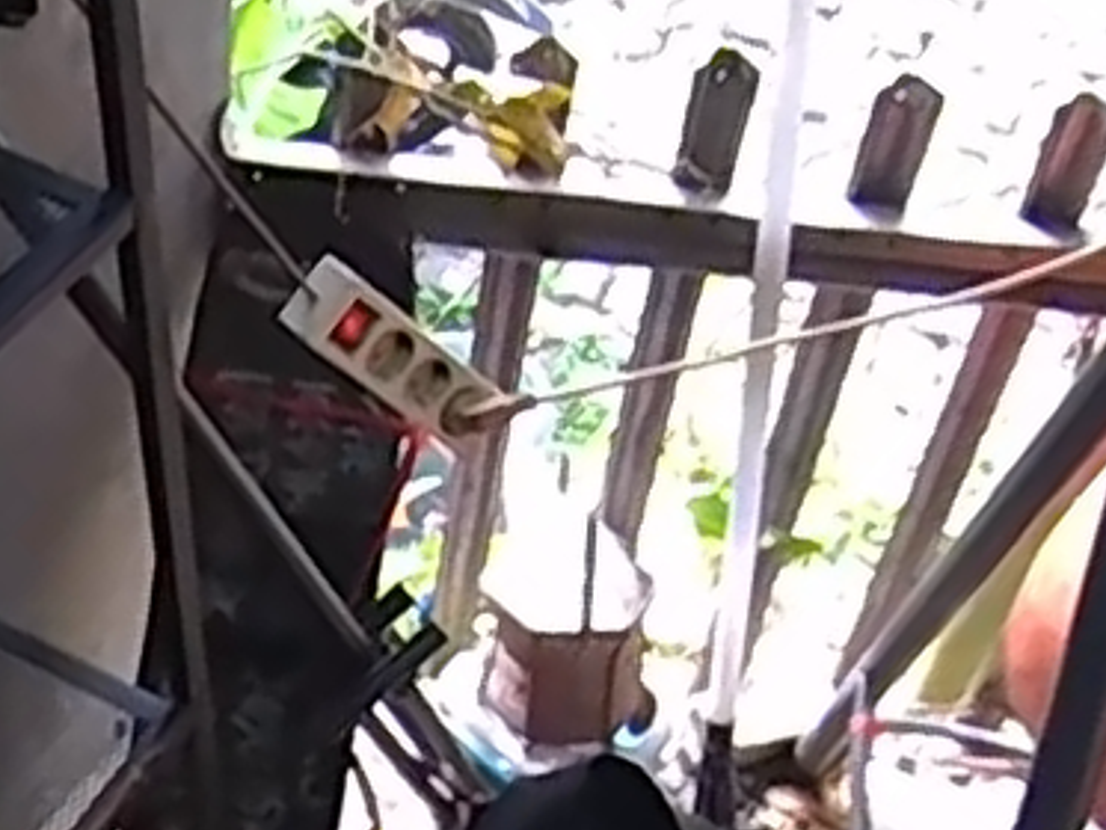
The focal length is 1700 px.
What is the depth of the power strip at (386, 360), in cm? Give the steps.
Edges: (298, 282), (492, 431)
Actual size ≈ 16.4 cm
Size in pixels = √((492 - 298)² + (431 - 282)²) = 245 px
Distance = focal length × actual size / size in pixels = 1700 × 16.4 / 245 = 113.8 cm
